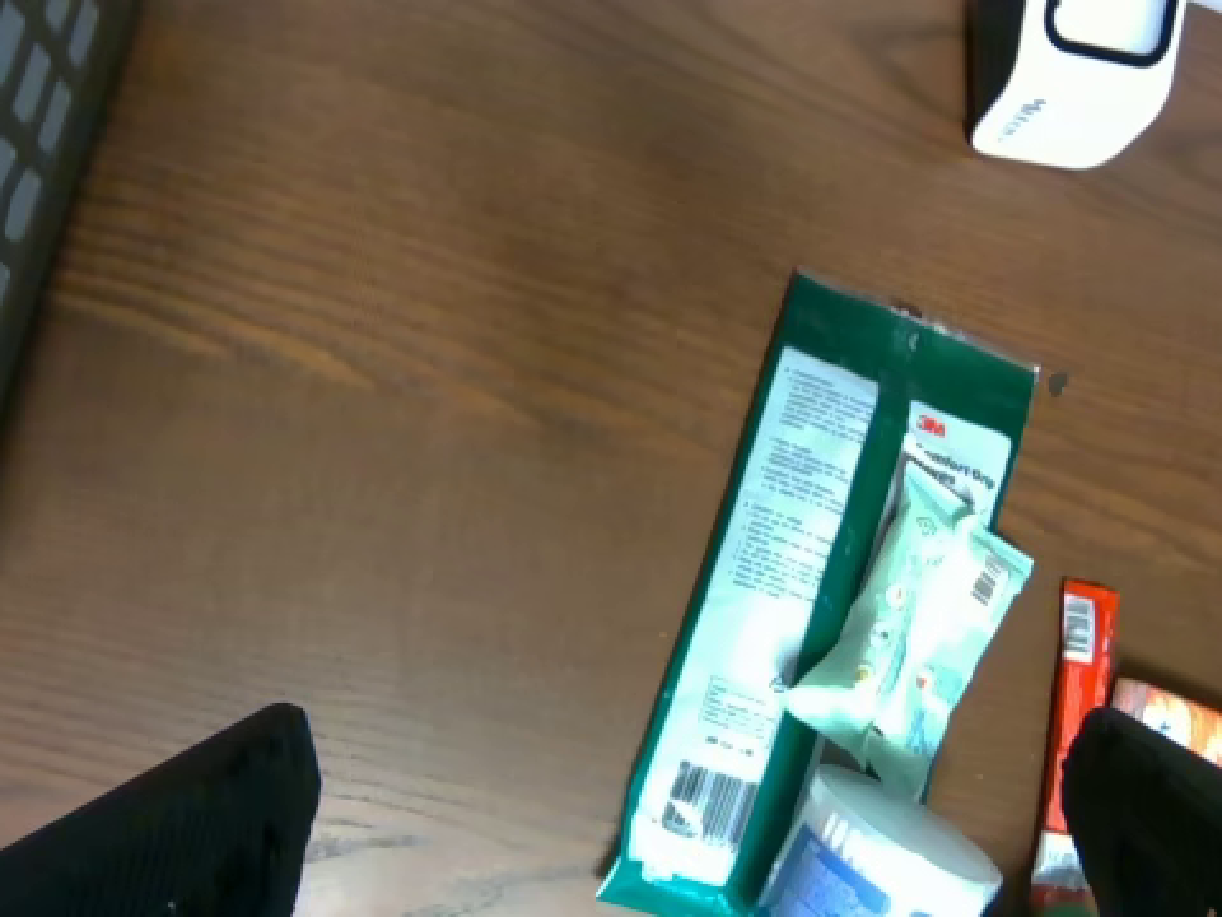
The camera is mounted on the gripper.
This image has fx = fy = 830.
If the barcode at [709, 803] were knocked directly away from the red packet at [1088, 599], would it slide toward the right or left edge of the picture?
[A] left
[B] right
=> A
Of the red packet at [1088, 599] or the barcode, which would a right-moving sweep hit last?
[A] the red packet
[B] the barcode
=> A
